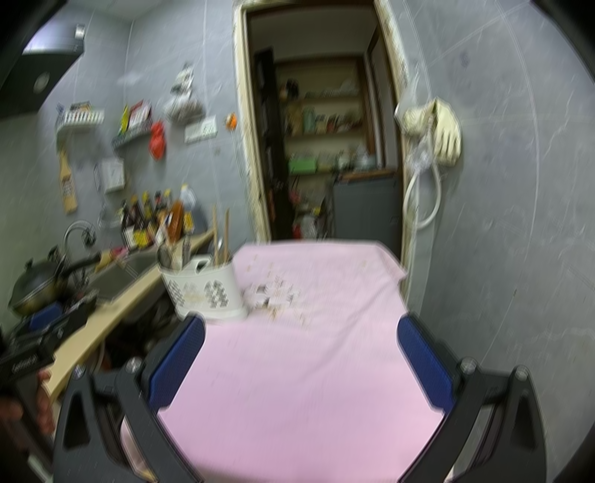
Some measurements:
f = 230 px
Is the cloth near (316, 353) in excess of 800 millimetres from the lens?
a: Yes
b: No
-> b
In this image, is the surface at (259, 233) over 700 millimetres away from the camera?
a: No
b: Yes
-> b
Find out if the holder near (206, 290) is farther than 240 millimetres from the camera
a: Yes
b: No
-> a
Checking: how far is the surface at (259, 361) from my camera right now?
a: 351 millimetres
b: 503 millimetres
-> a
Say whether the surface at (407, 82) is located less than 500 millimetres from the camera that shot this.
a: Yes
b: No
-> b
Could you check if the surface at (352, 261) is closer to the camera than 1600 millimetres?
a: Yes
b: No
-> a
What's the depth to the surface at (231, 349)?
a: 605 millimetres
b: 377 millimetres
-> b
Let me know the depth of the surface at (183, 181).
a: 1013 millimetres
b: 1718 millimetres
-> a
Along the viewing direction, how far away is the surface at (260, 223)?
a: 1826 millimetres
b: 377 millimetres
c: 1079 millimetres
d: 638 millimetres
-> c
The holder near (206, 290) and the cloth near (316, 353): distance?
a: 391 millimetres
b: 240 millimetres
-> b
